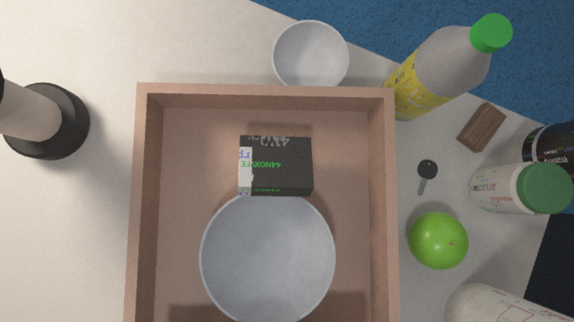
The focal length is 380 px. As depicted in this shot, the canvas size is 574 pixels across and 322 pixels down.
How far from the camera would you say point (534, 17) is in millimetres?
1564

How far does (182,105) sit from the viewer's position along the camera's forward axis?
48.3 cm

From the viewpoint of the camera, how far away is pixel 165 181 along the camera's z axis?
488 millimetres

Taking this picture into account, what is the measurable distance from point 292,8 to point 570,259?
122.5 centimetres

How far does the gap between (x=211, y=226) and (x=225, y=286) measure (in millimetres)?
78

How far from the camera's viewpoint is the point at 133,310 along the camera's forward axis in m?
0.402

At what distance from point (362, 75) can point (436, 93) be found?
0.149 m

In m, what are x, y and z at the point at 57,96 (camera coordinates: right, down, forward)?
(-0.285, -0.080, 0.459)

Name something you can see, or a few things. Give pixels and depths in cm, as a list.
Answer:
- bowl (309, 55): 51.6 cm
- jar (523, 189): 40.9 cm
- bottle (447, 66): 35.5 cm

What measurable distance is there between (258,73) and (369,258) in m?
0.289

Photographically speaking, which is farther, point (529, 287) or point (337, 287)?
point (529, 287)

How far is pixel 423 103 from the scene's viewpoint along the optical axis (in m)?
0.427

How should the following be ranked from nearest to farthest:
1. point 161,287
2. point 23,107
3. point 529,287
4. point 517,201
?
point 23,107, point 517,201, point 161,287, point 529,287

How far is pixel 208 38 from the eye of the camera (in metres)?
0.514

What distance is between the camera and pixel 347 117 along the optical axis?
51.1cm

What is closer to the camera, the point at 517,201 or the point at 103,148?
the point at 517,201

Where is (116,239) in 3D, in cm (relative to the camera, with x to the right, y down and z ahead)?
(-21.9, 10.0, 48.1)

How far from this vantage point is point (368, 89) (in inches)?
17.40
